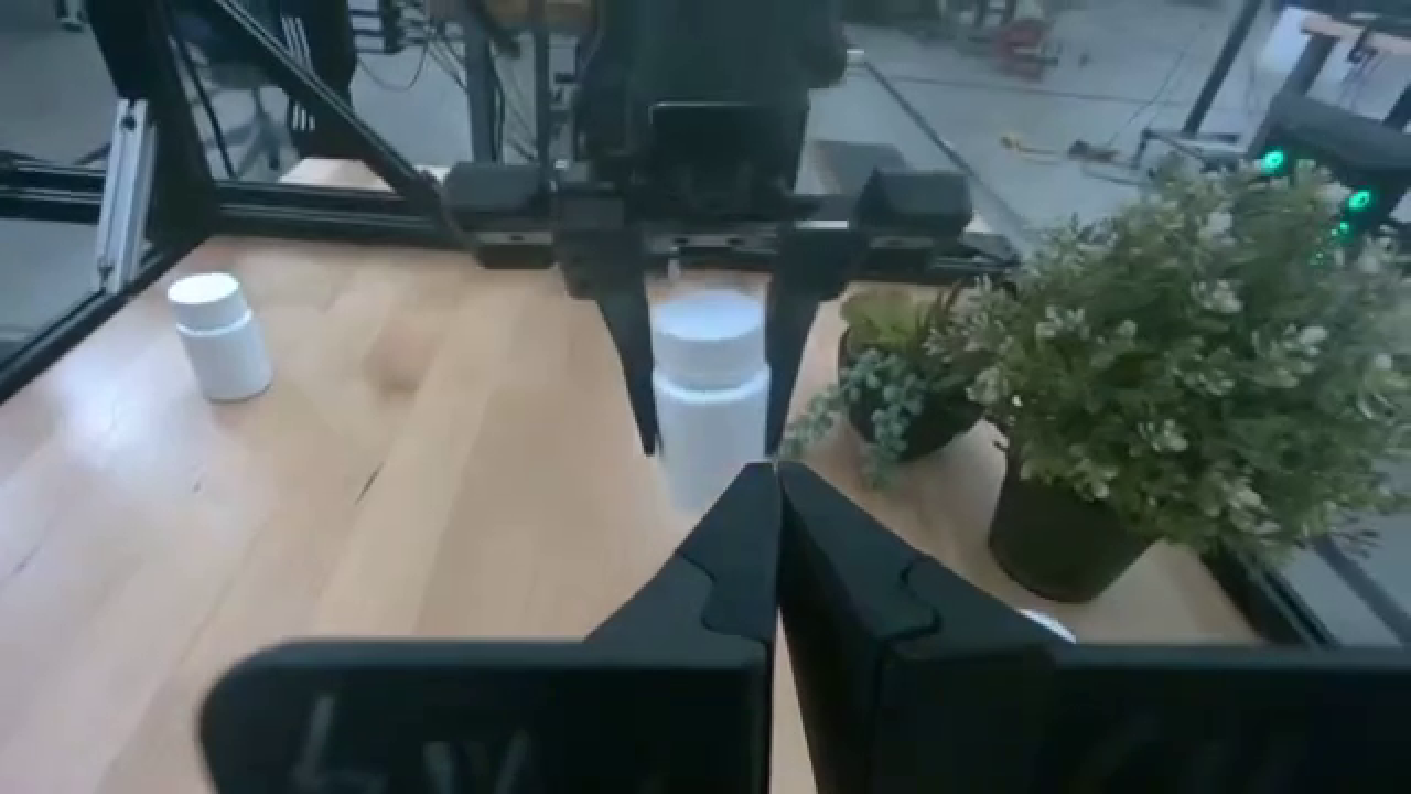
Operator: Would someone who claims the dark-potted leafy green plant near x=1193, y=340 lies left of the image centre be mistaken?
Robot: yes
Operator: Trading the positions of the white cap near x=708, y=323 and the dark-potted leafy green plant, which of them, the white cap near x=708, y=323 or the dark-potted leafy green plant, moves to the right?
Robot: the white cap
